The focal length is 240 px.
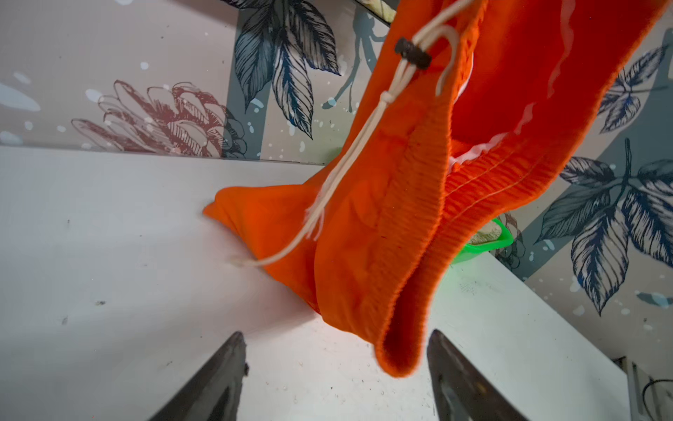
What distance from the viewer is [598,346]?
0.570m

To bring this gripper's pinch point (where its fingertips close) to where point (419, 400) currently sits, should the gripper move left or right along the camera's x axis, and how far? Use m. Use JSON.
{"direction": "right", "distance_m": 0.099}

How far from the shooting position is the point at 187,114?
444mm

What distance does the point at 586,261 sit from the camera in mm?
573

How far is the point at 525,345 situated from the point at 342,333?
0.369m

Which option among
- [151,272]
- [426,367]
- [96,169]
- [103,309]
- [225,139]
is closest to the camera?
[103,309]

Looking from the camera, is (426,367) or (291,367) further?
(426,367)

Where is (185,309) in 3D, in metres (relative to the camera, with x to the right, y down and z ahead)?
(-0.158, 0.103, 0.250)

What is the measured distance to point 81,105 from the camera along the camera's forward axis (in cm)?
35.8

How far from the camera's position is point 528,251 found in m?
0.658

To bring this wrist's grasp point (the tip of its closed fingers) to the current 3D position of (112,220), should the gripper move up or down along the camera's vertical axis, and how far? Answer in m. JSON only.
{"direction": "up", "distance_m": 0.033}

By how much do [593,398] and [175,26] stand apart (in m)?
0.886

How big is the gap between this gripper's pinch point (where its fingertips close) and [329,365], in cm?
20.8

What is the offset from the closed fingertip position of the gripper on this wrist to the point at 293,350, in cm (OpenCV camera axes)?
(-4.5, 10.0, 16.9)

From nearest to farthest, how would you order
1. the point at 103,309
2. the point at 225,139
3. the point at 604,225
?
the point at 103,309, the point at 225,139, the point at 604,225

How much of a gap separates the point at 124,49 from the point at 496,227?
2.461 feet

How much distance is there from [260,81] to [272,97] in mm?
40

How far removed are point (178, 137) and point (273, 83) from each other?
21.4 centimetres

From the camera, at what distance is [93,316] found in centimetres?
21.4

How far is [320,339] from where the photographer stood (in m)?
0.284

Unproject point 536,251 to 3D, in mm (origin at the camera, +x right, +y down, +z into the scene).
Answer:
(550, 118, 645)

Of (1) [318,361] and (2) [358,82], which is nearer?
(1) [318,361]

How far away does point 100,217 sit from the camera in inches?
11.26

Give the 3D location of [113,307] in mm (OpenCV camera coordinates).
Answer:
(-212, 91, 225)

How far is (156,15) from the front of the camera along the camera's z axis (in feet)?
1.151

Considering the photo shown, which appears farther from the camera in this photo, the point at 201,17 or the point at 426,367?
the point at 201,17

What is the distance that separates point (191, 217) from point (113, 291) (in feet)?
0.412
